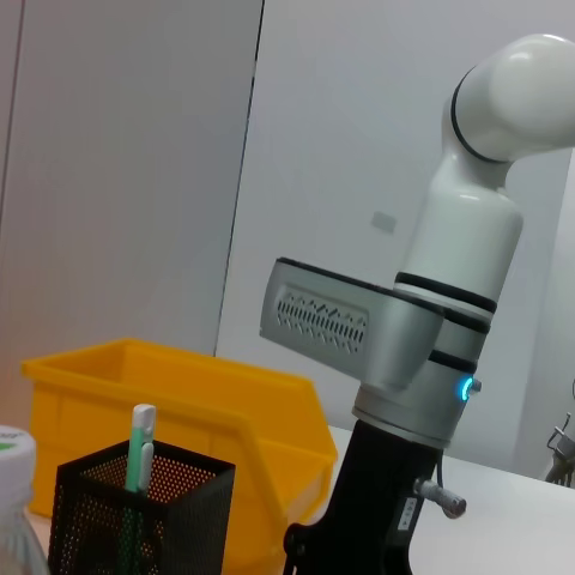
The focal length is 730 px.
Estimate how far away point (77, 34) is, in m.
0.617
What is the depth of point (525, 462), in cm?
257.4
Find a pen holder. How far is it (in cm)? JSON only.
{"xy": [110, 530], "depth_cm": 38.2}
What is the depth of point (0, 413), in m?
0.615
